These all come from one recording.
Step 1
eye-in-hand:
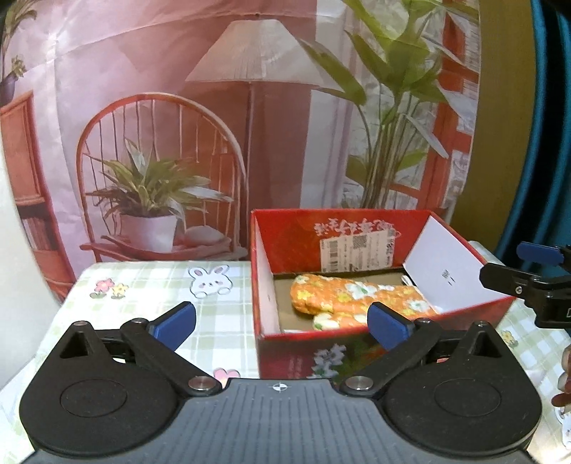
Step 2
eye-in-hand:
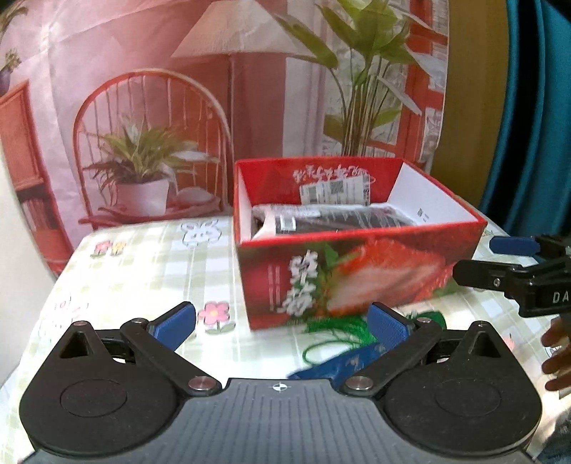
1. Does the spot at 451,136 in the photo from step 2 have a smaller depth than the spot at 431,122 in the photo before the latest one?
no
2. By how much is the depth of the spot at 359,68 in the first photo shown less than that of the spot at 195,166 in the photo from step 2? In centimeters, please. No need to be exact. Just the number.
14
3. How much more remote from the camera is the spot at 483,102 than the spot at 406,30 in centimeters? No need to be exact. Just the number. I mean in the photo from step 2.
11
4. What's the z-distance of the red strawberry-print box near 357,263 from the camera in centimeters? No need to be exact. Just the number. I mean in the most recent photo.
26
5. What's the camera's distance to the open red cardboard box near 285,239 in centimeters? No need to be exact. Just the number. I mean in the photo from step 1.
40
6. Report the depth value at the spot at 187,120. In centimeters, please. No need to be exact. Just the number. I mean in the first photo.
43
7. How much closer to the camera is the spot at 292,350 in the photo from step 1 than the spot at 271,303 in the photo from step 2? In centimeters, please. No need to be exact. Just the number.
8
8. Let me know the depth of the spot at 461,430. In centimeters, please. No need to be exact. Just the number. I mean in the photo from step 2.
4
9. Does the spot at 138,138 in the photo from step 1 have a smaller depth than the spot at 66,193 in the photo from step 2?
yes
